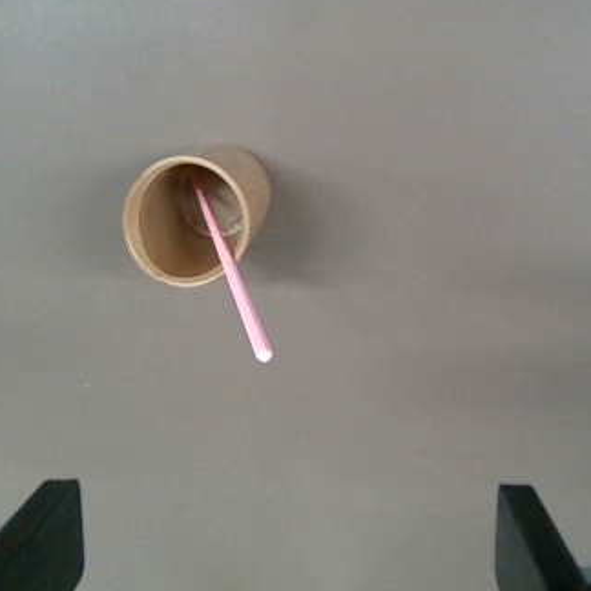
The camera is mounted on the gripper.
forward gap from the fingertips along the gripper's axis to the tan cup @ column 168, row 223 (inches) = 14
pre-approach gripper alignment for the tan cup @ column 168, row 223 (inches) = 4 left, 1 up
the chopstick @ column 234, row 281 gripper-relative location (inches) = 2 left, 0 up, 10 forward
